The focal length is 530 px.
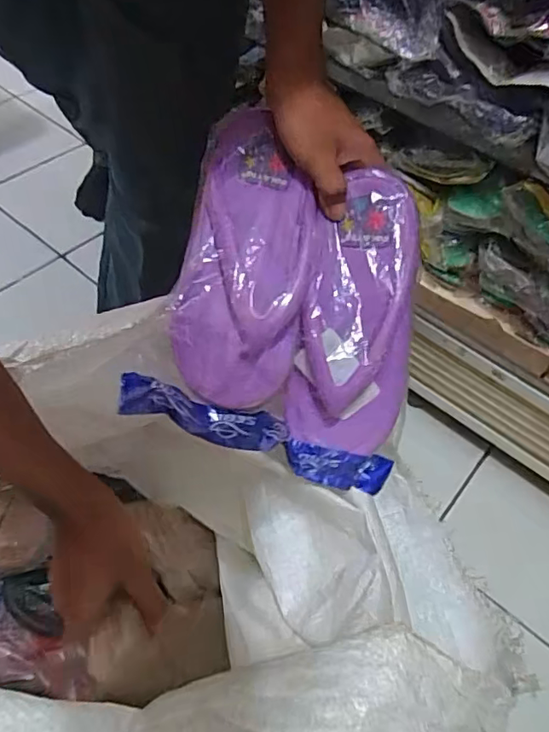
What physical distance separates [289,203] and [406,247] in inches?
4.25

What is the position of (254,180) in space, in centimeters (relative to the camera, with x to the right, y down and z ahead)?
(-1.8, -16.2, 46.9)

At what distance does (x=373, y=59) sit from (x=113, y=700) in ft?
2.677

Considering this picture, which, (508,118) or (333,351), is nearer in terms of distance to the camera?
(333,351)

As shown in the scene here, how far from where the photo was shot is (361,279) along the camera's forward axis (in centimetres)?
46.1

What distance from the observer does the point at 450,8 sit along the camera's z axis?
2.278 feet

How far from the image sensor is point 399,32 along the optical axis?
731 mm

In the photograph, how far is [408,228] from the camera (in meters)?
0.459

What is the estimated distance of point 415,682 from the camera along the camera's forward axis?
32.1 centimetres

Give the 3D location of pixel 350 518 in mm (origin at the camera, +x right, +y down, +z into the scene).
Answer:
(71, 142, 497)

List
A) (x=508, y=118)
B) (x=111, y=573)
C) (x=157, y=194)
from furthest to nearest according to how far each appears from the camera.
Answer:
1. (x=508, y=118)
2. (x=157, y=194)
3. (x=111, y=573)

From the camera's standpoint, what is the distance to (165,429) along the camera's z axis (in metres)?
0.591

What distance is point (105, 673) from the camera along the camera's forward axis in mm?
426

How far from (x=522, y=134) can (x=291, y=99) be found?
1.381ft

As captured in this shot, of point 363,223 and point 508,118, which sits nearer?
point 363,223

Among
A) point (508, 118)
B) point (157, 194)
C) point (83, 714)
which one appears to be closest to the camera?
point (83, 714)

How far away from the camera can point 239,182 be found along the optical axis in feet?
1.530

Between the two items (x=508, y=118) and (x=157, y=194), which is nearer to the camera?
(x=157, y=194)

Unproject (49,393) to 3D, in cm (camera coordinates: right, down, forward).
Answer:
(-24.3, 3.0, 57.6)

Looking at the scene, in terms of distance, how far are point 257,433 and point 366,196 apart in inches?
8.80

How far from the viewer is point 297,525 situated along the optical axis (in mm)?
545

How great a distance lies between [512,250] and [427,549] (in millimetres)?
461

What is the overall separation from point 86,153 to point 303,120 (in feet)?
3.891
